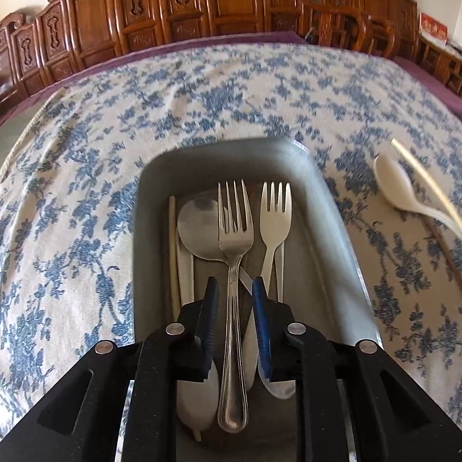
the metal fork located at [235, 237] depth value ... 17.0 cm
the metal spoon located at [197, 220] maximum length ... 4.7 cm
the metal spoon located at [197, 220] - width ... 2.9 cm
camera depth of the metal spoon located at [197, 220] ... 17.4 cm
